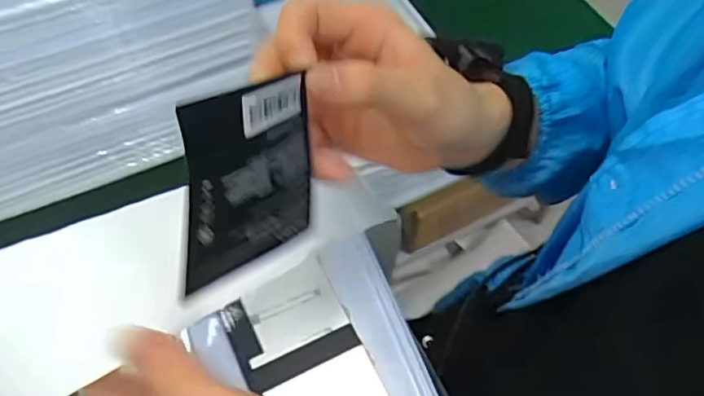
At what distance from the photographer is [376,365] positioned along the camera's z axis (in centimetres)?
43.4

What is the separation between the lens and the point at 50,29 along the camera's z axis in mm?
411

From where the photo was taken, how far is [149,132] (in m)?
0.532

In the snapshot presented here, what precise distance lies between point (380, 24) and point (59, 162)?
36.1cm

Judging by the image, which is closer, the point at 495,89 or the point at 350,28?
the point at 350,28

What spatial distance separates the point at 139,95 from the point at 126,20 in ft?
0.261

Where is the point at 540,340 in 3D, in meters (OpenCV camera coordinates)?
(0.126, 0.095, 0.384)

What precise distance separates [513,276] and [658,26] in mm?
262

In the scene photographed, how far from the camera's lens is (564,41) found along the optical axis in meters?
1.378

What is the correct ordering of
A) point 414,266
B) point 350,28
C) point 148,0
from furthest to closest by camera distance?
1. point 414,266
2. point 148,0
3. point 350,28

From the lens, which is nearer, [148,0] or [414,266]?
[148,0]

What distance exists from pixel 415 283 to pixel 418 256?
0.223ft

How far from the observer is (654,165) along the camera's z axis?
0.911 ft

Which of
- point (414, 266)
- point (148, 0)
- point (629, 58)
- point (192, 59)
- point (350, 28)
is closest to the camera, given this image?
point (350, 28)

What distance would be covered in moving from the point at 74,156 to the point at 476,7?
0.920 metres

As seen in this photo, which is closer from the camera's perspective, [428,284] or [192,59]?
[192,59]

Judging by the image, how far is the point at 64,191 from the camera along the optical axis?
53.7 cm

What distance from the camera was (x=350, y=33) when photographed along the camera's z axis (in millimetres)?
273

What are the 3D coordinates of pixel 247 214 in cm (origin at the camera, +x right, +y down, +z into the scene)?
(-4.1, 0.7, 22.4)

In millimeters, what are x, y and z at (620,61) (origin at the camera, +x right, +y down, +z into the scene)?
(178, -91, 382)

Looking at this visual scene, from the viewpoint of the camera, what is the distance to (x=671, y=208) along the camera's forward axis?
0.888 ft

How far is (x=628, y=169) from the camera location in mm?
294

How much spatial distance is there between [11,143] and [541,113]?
416 millimetres
